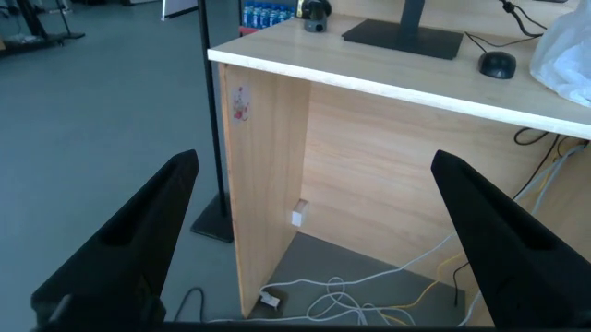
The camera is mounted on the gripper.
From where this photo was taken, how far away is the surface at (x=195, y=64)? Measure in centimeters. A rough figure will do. 263 centimeters
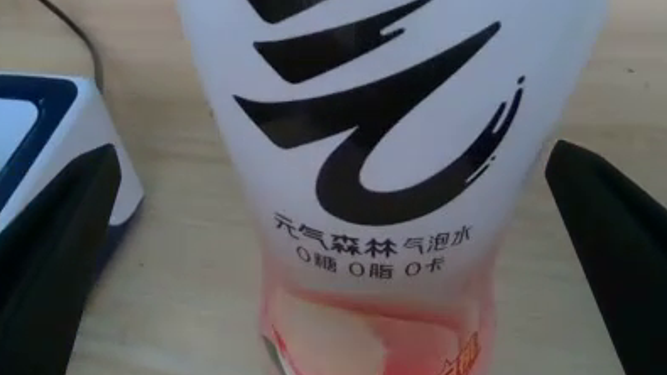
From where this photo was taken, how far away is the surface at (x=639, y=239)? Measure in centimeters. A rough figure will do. 9 centimeters
